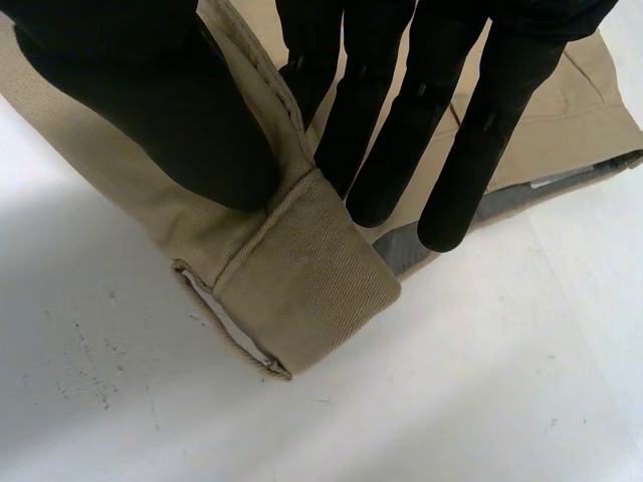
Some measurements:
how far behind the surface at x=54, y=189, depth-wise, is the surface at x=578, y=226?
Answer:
about 115 mm
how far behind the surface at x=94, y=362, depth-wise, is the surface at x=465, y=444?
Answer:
about 49 mm
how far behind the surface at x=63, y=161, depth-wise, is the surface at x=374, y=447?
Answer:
about 21 mm
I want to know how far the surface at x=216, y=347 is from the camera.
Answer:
about 146 mm
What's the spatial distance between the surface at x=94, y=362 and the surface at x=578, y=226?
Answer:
about 275 mm
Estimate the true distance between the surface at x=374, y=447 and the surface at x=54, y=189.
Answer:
about 157 mm
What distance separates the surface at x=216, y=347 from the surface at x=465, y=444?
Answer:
about 124 mm
